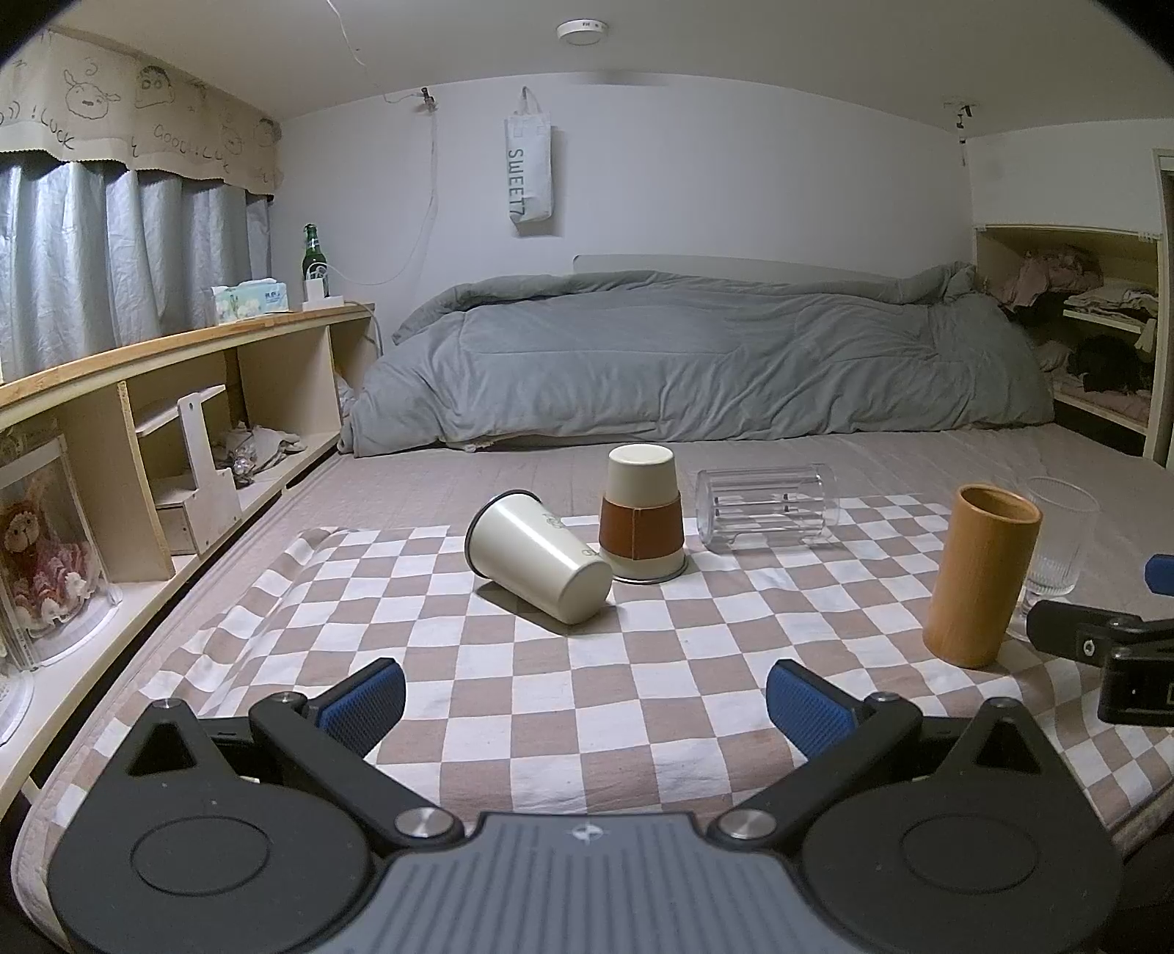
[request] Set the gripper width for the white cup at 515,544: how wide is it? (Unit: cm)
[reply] 6.6 centimeters
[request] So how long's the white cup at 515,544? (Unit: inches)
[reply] 4.9 inches
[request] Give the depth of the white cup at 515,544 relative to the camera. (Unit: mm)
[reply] 421 millimeters
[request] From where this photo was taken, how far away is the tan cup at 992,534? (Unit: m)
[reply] 0.286 meters
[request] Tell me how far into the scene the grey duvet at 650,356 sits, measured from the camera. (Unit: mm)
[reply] 1134 millimeters
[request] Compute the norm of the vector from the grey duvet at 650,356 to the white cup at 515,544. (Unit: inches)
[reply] 32.9 inches
